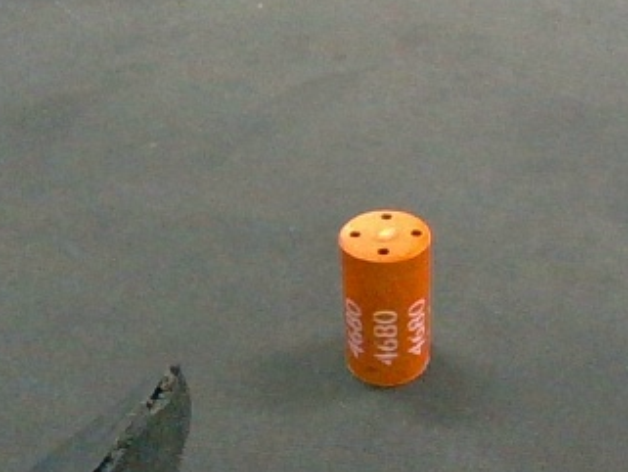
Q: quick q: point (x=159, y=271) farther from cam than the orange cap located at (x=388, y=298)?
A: yes
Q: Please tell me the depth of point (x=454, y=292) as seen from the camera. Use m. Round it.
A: 0.47 meters
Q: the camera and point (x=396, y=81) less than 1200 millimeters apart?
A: yes
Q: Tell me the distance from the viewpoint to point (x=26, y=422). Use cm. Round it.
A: 40 centimeters
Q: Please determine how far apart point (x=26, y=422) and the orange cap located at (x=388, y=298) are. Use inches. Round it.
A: 8 inches
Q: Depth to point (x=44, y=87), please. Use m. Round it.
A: 0.80 meters
